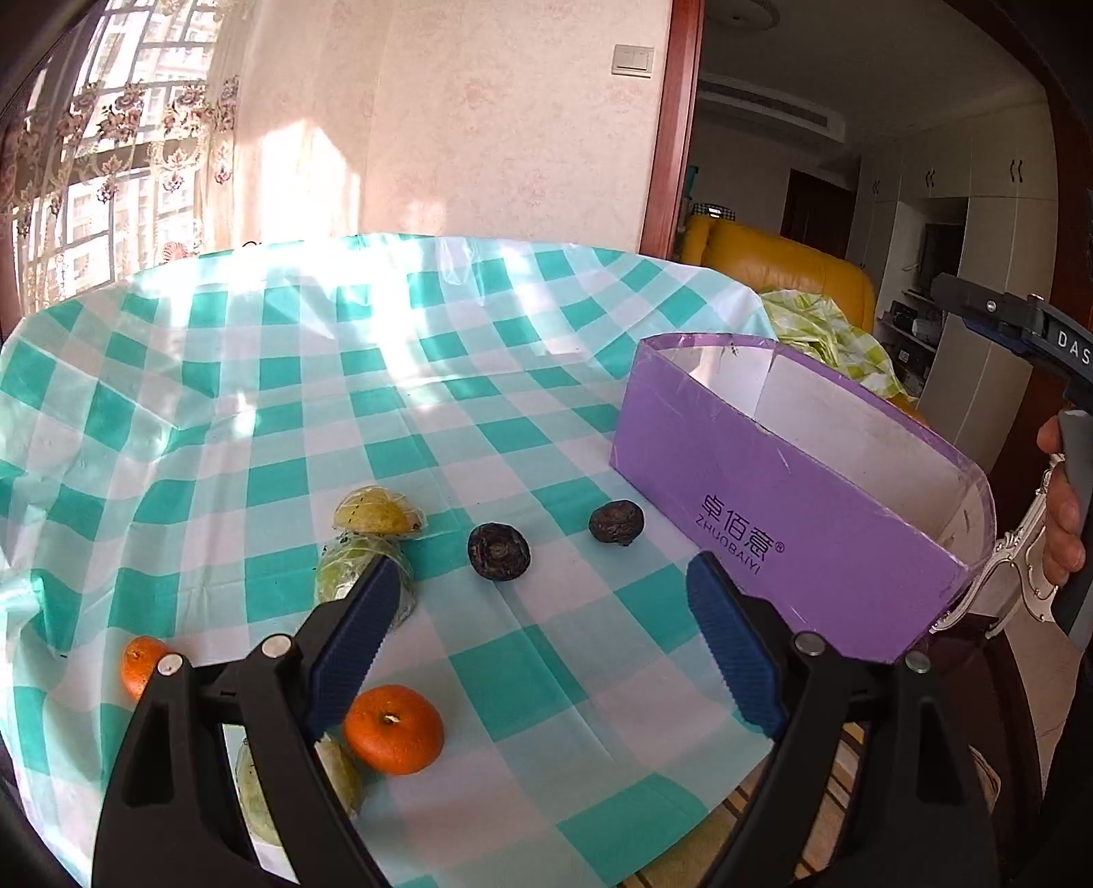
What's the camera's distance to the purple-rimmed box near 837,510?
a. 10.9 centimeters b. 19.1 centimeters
b
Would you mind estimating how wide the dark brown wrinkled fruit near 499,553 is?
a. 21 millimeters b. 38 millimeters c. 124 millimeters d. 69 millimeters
b
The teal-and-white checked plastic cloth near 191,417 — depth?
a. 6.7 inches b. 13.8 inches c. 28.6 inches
b
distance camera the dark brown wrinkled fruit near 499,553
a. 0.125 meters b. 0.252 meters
b
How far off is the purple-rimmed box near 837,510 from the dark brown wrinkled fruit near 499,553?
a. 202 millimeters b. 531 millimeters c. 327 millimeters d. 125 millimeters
a
